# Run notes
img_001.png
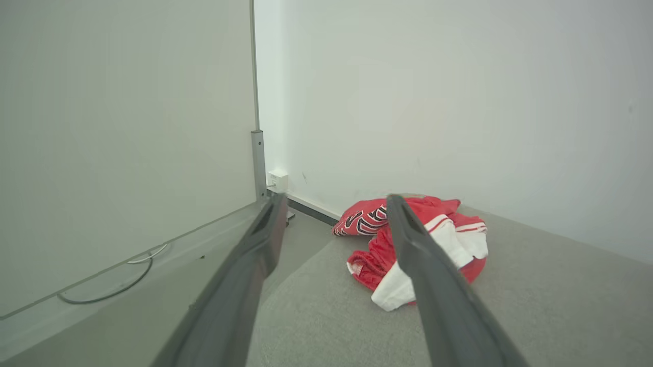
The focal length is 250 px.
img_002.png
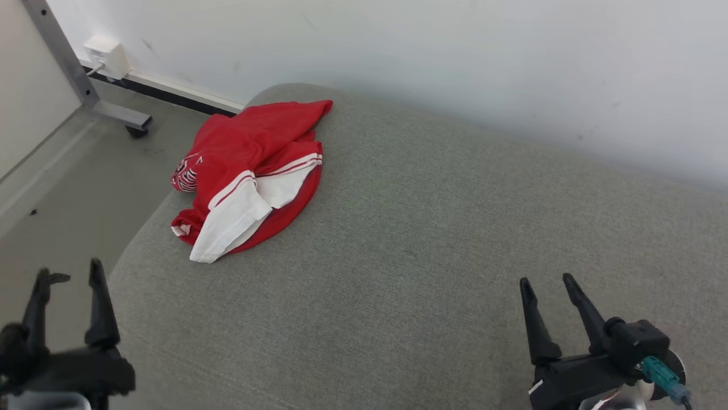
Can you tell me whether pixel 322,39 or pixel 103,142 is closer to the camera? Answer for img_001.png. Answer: pixel 103,142
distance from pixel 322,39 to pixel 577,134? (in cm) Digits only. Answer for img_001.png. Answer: 75.5
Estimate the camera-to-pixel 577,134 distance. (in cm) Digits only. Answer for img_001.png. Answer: 52.6
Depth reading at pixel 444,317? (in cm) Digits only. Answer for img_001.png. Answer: 6.1
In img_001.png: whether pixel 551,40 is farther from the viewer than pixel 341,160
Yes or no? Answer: no
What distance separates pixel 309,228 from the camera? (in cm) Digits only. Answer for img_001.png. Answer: 100.2
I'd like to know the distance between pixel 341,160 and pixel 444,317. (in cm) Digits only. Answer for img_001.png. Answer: 86.9
